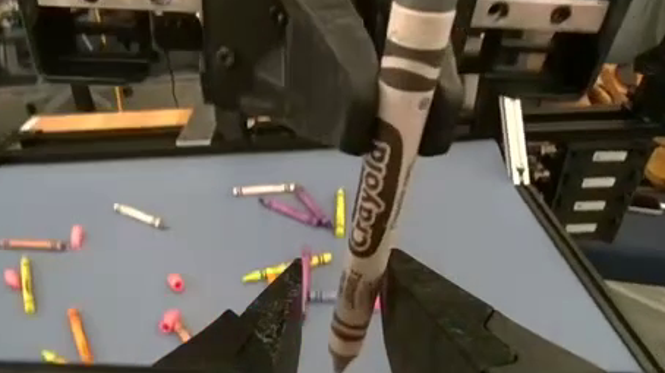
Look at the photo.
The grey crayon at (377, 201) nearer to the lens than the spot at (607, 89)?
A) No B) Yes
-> B
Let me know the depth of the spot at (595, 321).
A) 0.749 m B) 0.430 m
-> B
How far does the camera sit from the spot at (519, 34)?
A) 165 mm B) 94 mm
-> A
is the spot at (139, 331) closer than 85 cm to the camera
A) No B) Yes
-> B
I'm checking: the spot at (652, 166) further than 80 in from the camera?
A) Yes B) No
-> B
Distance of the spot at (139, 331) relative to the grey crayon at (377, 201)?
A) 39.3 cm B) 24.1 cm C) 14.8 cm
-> A
